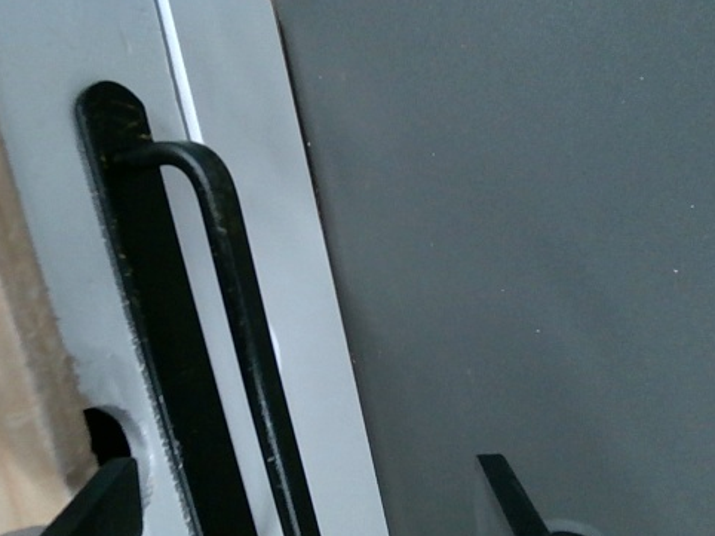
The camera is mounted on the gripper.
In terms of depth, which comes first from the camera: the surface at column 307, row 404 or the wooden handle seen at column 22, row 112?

not found

Where in the image can you see a black bar handle?

column 230, row 300

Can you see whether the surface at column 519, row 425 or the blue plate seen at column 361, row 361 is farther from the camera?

not found

